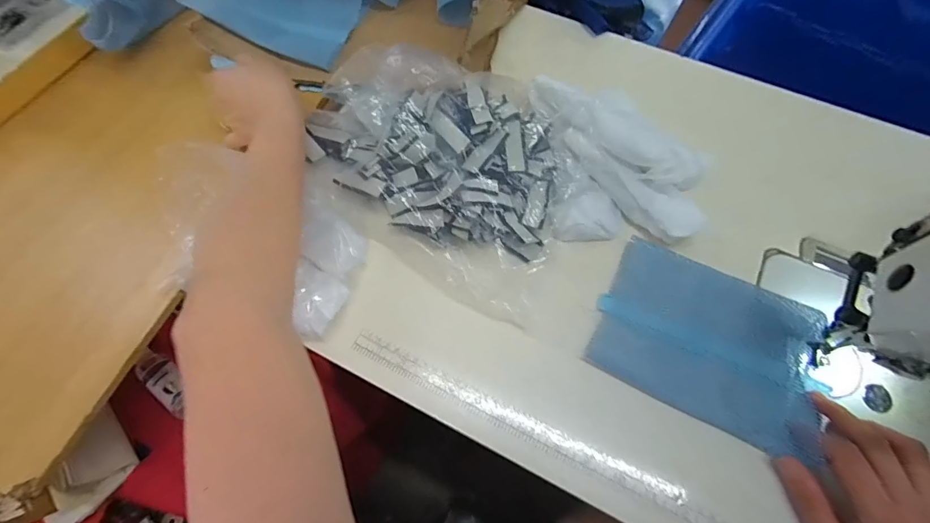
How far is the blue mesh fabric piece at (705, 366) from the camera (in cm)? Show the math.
Edge pixels: (584, 354), (822, 453)
True size: about 23.8 cm
Size in pixels = sqrt((822 - 584)^2 + (453 - 354)^2) = 258 px
Focal length: about 430 px
Depth = focal length * true size / size in pixels = 430 * 23.8 / 258 = 39.7 cm
